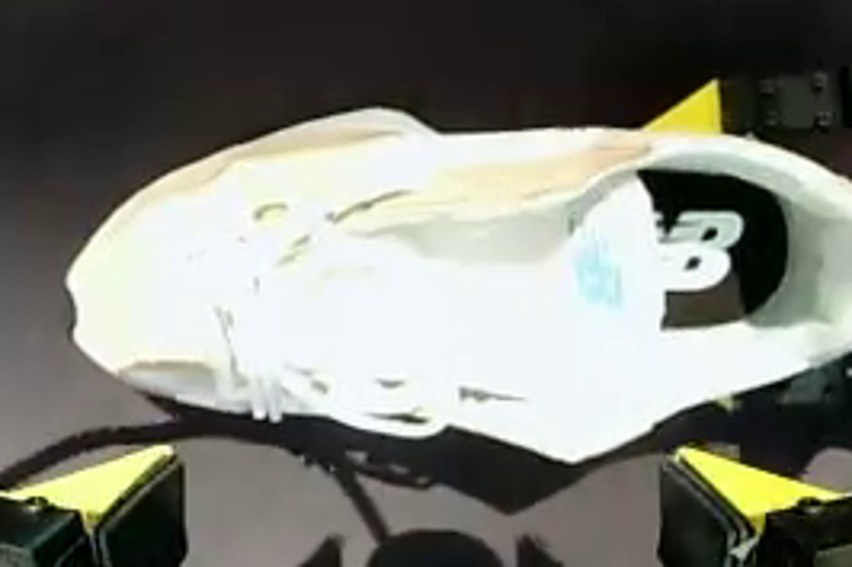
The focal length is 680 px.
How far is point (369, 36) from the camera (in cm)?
27.1
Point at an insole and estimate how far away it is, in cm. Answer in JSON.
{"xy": [722, 222], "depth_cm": 23.1}
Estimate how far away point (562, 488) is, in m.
0.285
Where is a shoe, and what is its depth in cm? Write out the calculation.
Pixel: (542, 293)
Edge pixels: (472, 430), (496, 136)
Span in pixels = √((496 - 472)² + (430 - 136)²) = 295 px
Actual span ≈ 8.4 cm
Distance from the camera = focal length × actual span / span in pixels = 680 × 8.4 / 295 = 19.4 cm
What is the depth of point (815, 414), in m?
0.283
